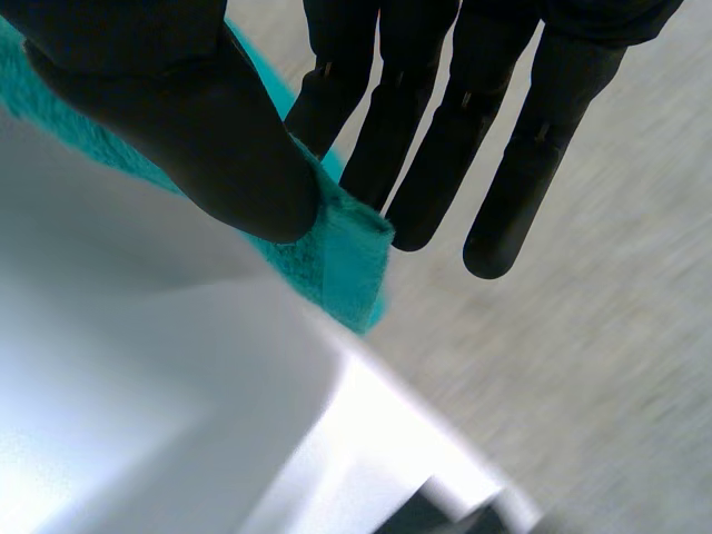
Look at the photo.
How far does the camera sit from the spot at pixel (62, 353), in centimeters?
The spot at pixel (62, 353) sits about 29.6 cm away.
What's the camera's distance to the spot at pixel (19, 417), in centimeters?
Maybe 24.5 cm.
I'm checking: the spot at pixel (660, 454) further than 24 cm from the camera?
Yes.
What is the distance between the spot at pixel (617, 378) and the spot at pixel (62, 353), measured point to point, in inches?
My estimate is 23.4 in.
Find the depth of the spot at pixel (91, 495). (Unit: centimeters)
23.8 cm.
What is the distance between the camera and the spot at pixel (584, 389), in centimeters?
Looks like 55.9 cm.
